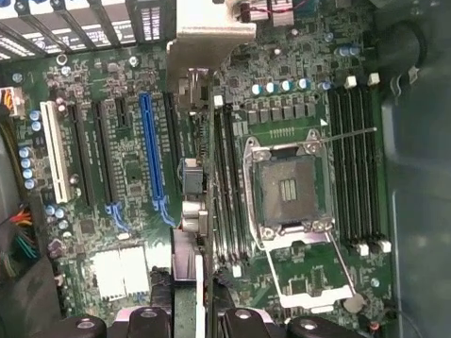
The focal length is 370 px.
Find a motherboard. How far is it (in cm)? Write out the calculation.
Location: (107, 137)
Edge pixels: (46, 222), (381, 153)
Apparent span = √((381 − 46)² + (222 − 153)²) = 342 px
Physical span ≈ 30.4 cm
Depth = focal length × physical span / apparent span = 370 × 30.4 / 342 = 32.9 cm
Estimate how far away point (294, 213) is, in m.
0.335
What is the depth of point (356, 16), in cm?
32.0
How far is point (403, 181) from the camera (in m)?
0.314
